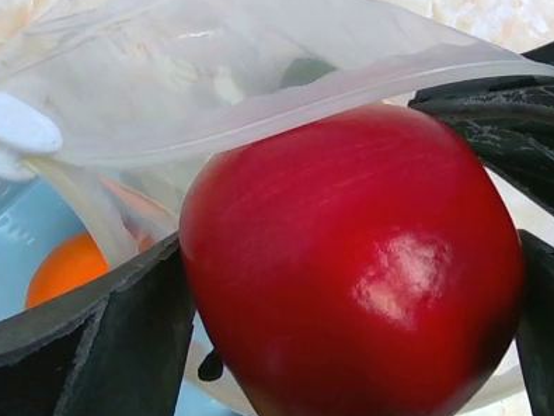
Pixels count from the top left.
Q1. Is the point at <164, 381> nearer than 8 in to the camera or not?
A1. yes

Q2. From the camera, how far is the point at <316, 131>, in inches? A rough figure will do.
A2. 4

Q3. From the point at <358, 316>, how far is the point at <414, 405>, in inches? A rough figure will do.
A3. 1

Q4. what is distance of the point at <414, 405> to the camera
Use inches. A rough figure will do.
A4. 4

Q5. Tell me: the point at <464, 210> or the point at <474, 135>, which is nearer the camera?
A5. point at <464, 210>

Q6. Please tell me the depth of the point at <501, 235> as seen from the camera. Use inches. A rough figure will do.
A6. 4

